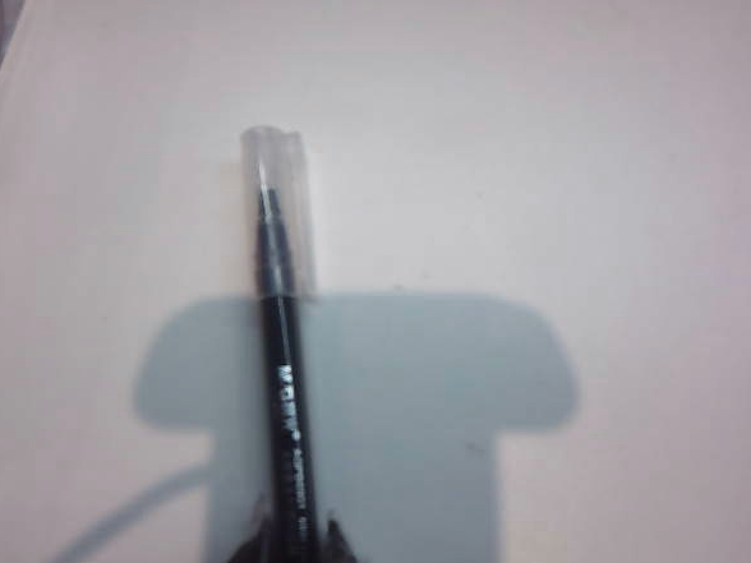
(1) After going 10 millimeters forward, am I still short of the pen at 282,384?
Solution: Yes.
